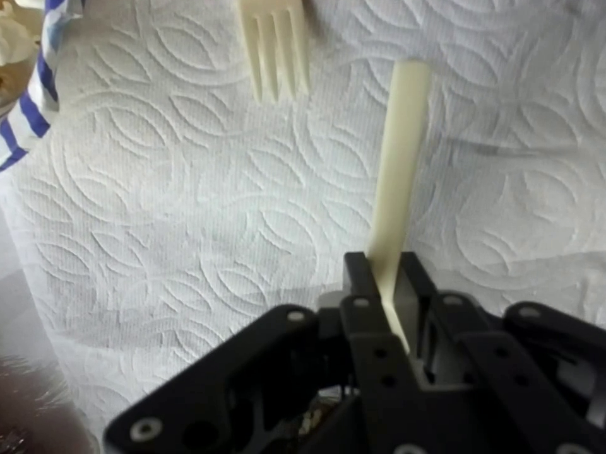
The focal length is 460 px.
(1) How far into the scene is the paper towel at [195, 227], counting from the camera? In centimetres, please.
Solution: 20.4
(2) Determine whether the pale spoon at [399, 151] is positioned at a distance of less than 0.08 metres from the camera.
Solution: No
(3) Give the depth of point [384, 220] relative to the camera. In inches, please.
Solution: 6.2
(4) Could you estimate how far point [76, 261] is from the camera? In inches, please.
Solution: 8.5
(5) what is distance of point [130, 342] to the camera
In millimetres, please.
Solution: 224
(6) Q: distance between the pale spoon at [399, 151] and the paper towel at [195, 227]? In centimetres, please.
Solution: 10.0
